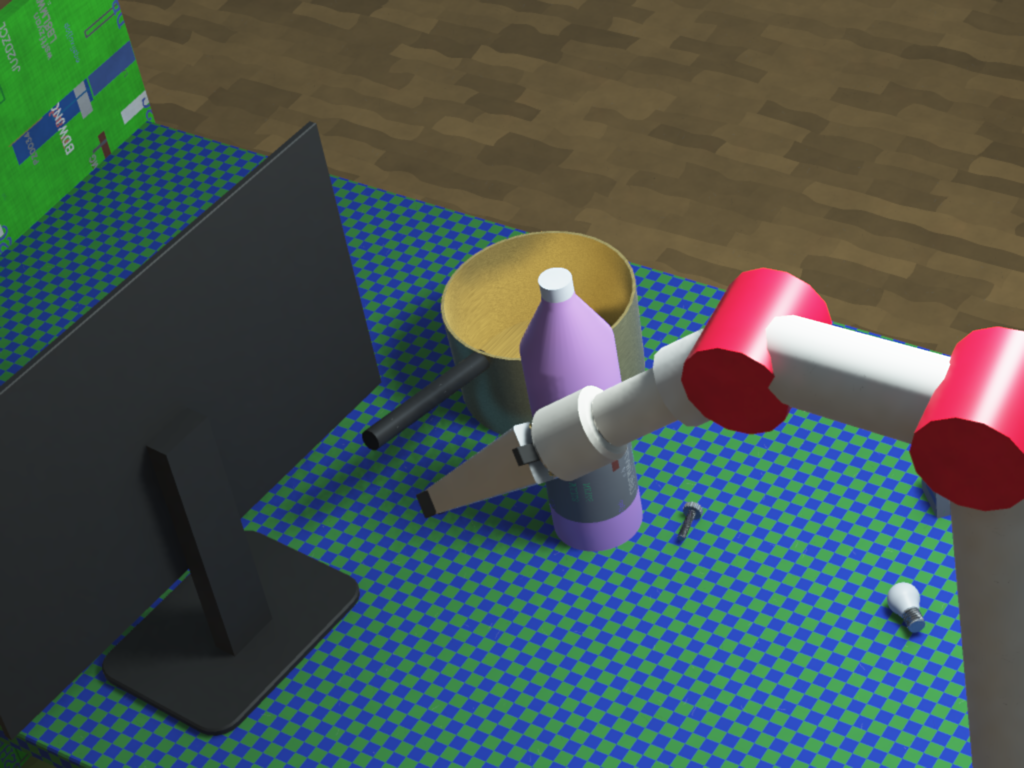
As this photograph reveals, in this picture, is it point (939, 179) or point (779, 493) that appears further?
point (939, 179)

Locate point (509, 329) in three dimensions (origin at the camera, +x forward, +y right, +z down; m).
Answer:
(2.625, -0.003, -0.058)

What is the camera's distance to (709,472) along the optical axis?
7.965ft

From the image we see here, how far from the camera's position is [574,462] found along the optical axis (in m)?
1.829

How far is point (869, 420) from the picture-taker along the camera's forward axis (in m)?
1.647

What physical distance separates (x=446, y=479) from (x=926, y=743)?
53.8 centimetres

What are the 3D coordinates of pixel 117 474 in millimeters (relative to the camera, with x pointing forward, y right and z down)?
(2144, -346, 79)

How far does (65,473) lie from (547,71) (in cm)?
217.5

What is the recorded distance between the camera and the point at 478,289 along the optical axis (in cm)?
257.3

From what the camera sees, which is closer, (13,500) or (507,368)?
(13,500)

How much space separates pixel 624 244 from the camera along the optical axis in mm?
3765

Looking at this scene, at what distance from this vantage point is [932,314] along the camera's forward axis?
3544mm

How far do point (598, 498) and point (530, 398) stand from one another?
12.6cm

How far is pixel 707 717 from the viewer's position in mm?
2201

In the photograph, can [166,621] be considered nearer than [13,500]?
No

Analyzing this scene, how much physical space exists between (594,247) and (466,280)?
138mm

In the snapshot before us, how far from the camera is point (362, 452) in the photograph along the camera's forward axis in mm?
2524
